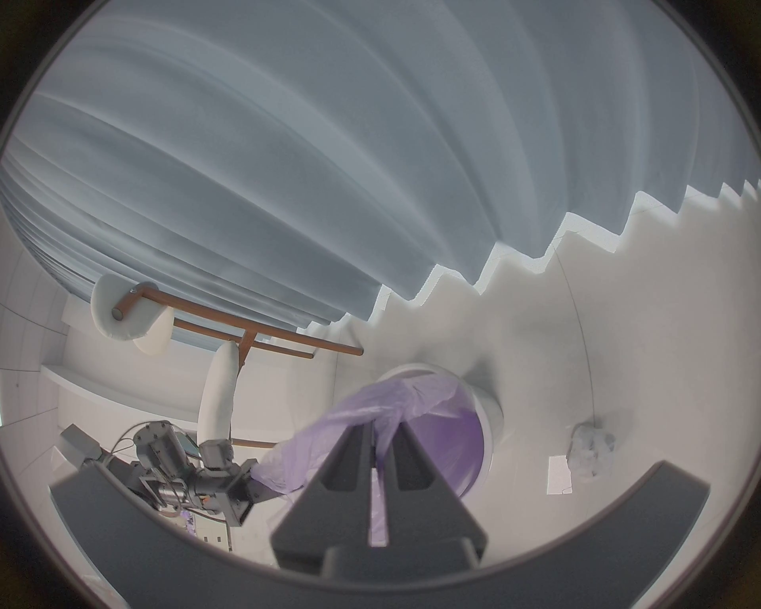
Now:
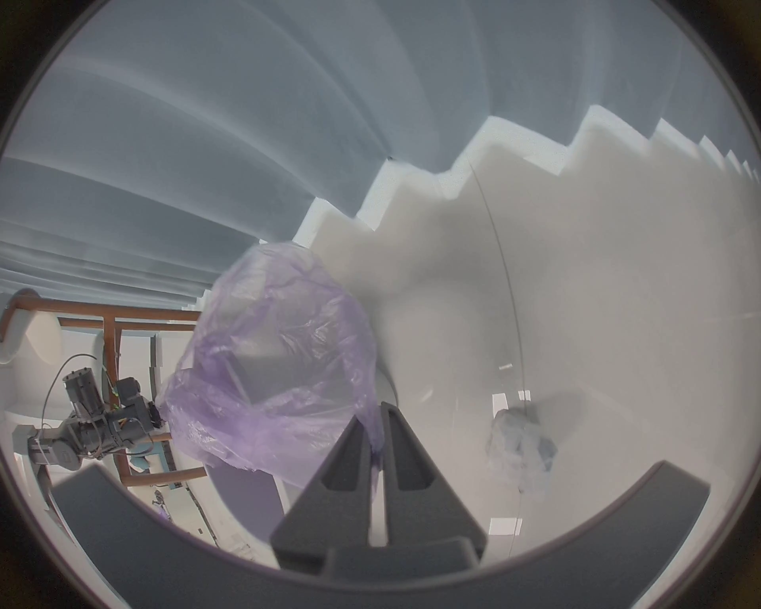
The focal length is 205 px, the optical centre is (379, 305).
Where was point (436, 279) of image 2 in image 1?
[532, 331]
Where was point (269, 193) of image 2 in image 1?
[407, 258]
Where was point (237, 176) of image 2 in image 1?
[389, 244]
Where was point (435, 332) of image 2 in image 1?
[532, 368]
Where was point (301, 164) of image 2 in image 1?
[453, 248]
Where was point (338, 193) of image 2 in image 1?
[467, 267]
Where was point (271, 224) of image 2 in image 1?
[402, 281]
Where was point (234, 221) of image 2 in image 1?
[380, 276]
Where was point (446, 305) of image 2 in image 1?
[540, 348]
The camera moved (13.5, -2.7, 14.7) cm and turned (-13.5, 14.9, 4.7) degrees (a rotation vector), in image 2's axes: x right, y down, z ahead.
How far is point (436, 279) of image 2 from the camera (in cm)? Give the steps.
Match in image 1: (532, 331)
Lens distortion: too large to triangulate
Depth by eye ≈ 30.2 cm
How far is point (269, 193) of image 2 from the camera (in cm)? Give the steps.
Match in image 1: (407, 258)
Lens distortion: too large to triangulate
Depth by eye ≈ 33.5 cm
